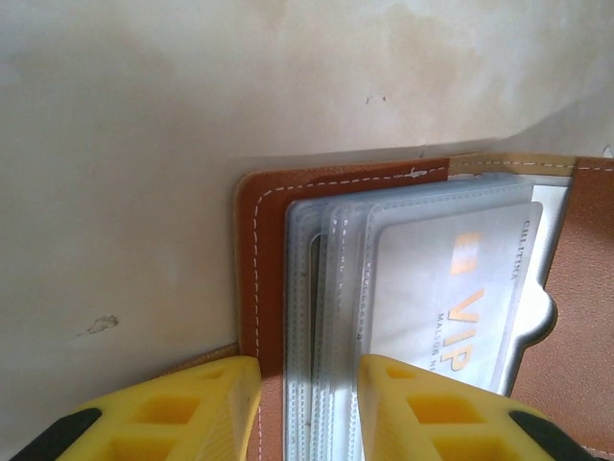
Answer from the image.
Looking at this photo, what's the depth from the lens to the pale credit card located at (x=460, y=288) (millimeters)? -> About 100 mm.
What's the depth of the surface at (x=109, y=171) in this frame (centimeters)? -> 6.5 cm from the camera.
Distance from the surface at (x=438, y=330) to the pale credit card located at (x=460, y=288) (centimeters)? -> I'd say 1.3 cm.
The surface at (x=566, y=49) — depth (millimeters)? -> Maybe 111 mm.
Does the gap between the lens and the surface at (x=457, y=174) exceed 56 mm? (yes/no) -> Yes.
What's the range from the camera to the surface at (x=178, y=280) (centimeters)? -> The depth is 7.8 cm.
